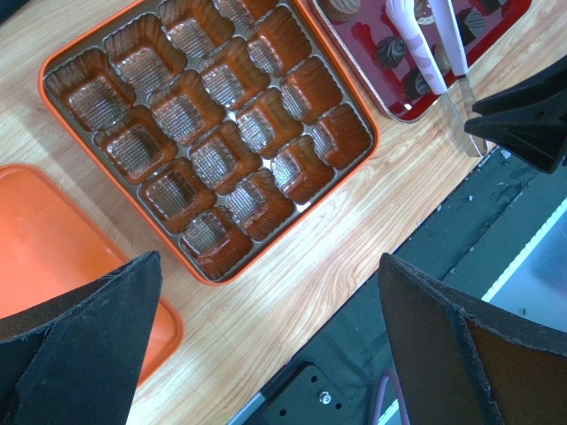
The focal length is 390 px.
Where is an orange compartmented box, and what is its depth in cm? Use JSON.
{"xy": [201, 94], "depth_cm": 29.0}
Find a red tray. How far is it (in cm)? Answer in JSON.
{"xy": [354, 35], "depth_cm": 35.6}
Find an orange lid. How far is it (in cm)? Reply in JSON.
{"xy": [8, 247], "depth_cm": 27.2}
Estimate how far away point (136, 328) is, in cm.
12.0
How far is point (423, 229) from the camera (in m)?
0.397
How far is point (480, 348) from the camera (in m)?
0.076
